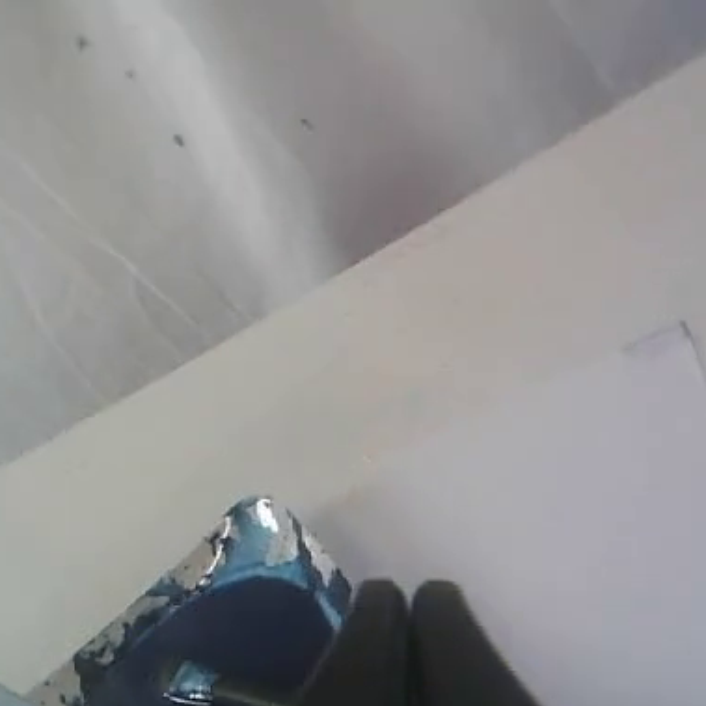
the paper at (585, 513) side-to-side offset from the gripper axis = right by 8.9 cm
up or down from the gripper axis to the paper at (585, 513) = down
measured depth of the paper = 41.5 cm
